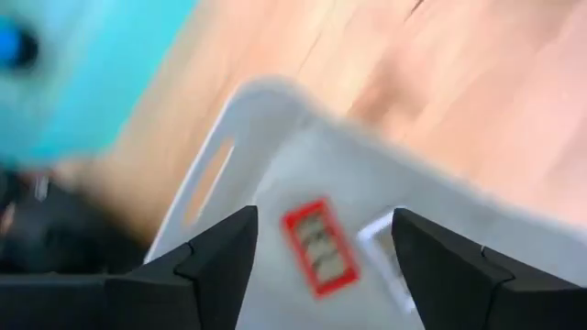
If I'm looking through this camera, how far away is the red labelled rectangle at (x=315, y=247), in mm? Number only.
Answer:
216
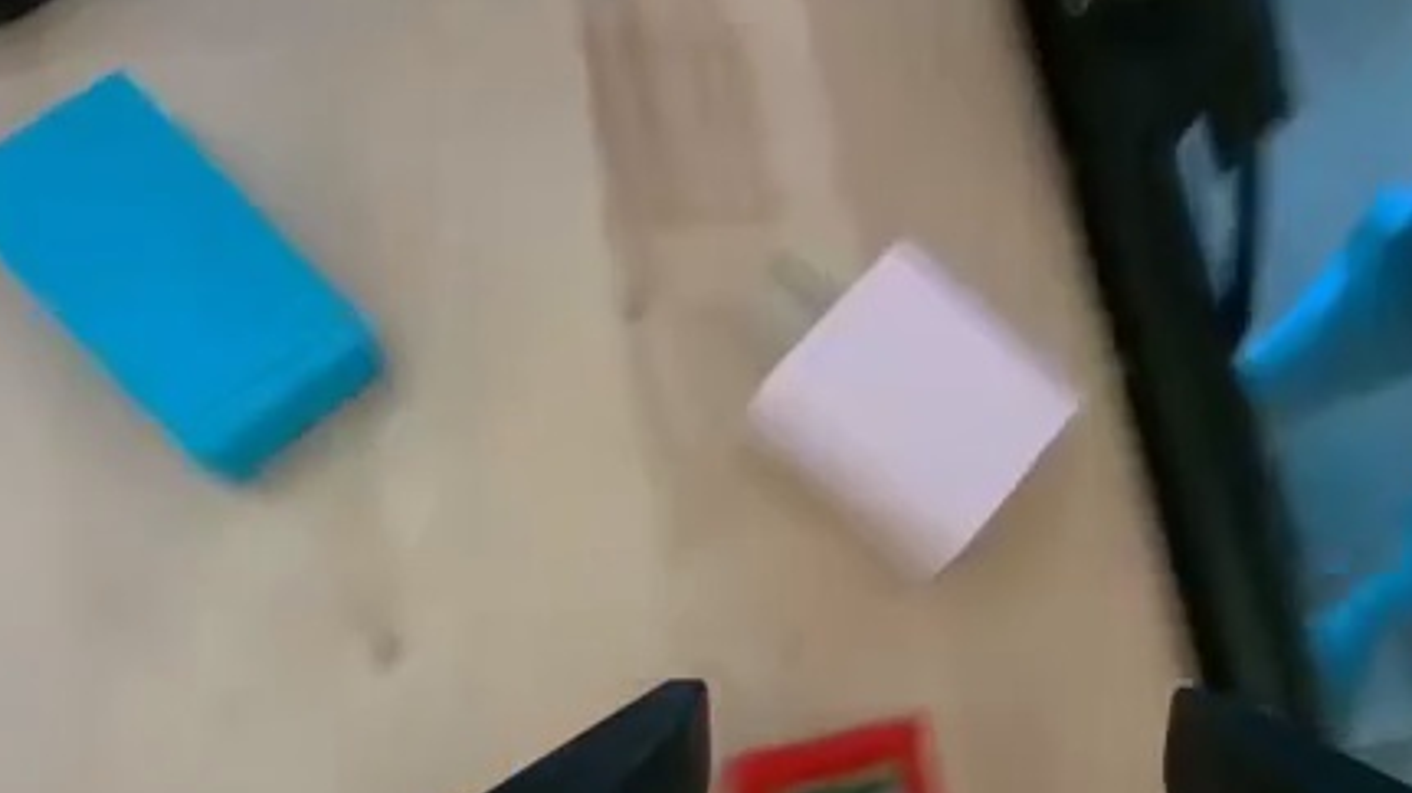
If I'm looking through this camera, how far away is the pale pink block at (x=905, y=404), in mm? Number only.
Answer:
179
